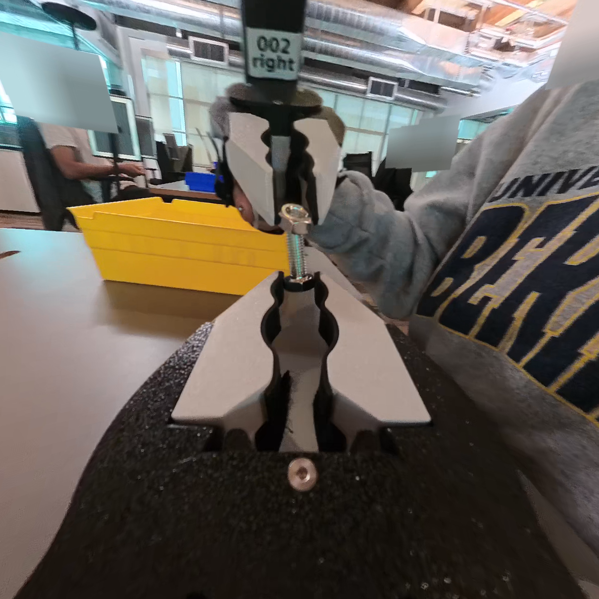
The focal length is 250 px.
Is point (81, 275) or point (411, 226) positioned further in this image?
point (81, 275)

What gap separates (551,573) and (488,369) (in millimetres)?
229

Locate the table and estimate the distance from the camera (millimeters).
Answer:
(81,340), 250 millimeters

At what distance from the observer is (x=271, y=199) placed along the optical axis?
0.410 ft

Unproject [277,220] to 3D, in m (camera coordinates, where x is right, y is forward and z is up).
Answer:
(-0.011, 0.123, 0.039)

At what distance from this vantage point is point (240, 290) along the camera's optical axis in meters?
0.374

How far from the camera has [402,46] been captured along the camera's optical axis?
12.315 feet

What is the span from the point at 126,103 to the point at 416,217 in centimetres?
187.3

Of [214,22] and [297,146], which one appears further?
[214,22]

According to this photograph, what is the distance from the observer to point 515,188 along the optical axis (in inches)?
9.40

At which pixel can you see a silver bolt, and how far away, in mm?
(296, 256), 133 mm

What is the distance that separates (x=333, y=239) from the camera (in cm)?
30.1

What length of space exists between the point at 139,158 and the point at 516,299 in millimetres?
1956

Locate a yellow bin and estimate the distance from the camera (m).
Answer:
(175,246), 0.339 m

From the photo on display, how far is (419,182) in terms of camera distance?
4.920 m

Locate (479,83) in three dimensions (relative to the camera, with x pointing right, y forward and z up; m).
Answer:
(3.195, 4.456, 3.825)

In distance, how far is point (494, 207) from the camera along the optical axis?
0.824ft

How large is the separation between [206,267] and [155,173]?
11.859 ft

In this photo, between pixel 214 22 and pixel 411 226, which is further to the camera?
pixel 214 22

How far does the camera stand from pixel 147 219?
32.2 cm

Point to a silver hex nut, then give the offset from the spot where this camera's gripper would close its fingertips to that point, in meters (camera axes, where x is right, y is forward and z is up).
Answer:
[294, 218], offset (-0.003, -0.033, 0.023)
